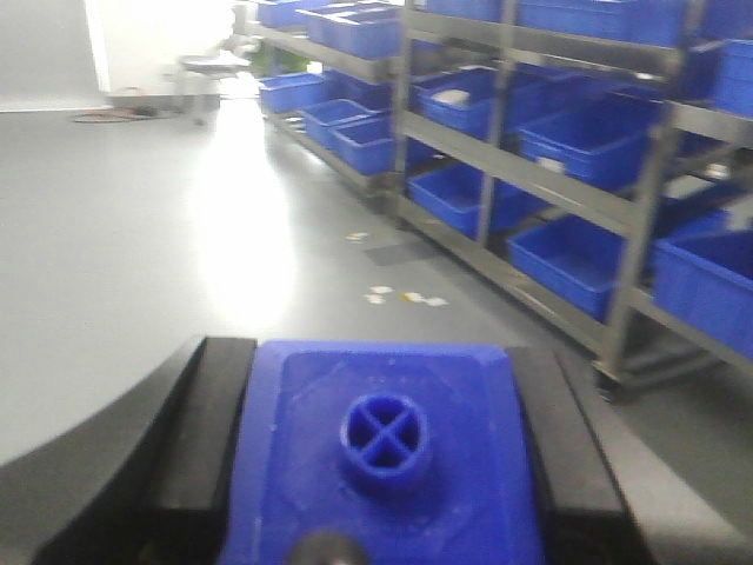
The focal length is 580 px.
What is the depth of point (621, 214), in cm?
163.8
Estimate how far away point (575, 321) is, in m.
1.87
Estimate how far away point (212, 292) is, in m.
2.12
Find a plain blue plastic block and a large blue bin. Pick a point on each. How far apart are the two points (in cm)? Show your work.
Plain blue plastic block: pixel (385, 444), depth ≈ 8.3 cm
Large blue bin: pixel (448, 193), depth ≈ 259.3 cm
Gap in the image plane ≈ 48.8 cm
Depth gap = 259.3 - 8.3 = 251.0 cm
Total distance = sqrt(gap in the image plane^2 + depth gap^2) = sqrt(48.8^2 + 251.0^2) = 255.7 cm
